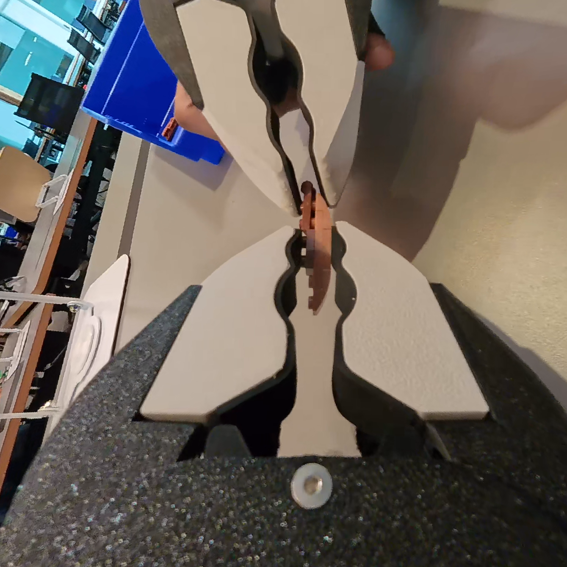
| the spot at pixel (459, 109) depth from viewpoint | 0.16 m |
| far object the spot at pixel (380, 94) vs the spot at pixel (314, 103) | the spot at pixel (380, 94) |
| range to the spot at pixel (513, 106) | 0.14 m |
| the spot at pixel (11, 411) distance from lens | 1.39 m |
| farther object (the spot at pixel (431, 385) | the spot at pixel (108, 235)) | the spot at pixel (108, 235) |
